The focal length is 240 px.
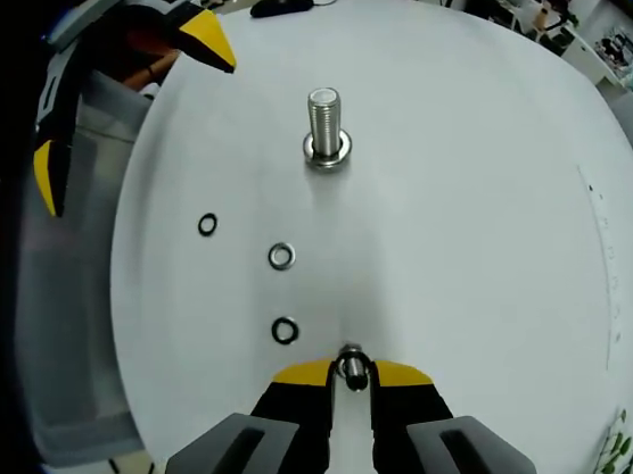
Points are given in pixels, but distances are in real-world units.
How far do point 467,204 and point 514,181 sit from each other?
0.070 metres

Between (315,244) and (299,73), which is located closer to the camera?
(315,244)

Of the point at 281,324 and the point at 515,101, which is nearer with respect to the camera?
the point at 281,324

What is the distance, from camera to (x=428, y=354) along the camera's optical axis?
138 millimetres

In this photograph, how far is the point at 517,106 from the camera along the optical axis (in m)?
0.195

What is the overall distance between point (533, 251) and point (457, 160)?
0.107 metres

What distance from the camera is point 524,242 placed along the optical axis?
0.151m

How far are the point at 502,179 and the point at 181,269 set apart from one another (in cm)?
28.7

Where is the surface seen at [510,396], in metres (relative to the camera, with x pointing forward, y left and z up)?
(0.117, -0.157, -0.129)

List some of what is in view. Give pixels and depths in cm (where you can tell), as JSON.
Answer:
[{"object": "large upright bolt", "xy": [325, 124], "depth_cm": 13.5}, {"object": "small upright bolt", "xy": [353, 368]}]

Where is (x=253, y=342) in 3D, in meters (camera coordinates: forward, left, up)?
(0.152, 0.045, -0.072)

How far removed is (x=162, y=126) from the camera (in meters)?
0.222

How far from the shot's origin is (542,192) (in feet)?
0.530

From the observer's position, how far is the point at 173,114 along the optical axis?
225mm

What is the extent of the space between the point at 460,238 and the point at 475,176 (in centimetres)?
6.2

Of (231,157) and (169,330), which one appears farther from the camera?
(231,157)

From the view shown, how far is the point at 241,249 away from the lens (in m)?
0.170

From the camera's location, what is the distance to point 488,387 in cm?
12.3
